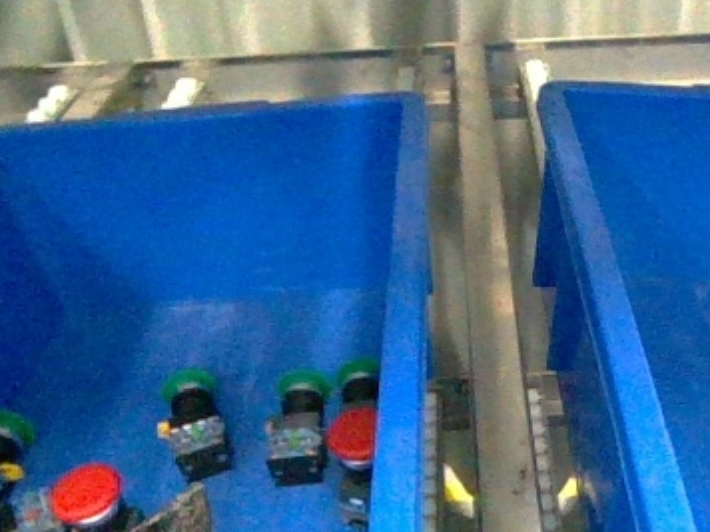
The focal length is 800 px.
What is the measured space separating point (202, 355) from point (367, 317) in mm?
138

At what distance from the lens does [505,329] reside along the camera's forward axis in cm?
57.3

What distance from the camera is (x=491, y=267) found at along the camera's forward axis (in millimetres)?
639

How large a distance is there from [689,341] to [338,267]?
11.88 inches

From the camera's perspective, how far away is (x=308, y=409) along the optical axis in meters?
0.563

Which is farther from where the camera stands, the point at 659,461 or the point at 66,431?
the point at 66,431

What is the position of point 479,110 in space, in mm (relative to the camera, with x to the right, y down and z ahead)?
(148, -182, 946)

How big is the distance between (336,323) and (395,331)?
0.947 ft

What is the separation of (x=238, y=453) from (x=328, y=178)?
0.231m

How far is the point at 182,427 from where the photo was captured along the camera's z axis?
0.556 meters

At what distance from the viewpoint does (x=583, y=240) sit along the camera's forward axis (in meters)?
0.418

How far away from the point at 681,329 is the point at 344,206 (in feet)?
0.973

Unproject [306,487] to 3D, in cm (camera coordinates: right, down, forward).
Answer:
(-3.2, 14.8, 52.7)

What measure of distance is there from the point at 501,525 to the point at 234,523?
180 mm

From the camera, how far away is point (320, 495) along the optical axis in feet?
1.700

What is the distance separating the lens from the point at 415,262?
436 millimetres

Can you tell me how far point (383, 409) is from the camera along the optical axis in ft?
1.130

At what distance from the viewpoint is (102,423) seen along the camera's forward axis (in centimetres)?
60.8

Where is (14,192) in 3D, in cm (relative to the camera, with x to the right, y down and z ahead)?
(-26.9, -5.7, 68.3)
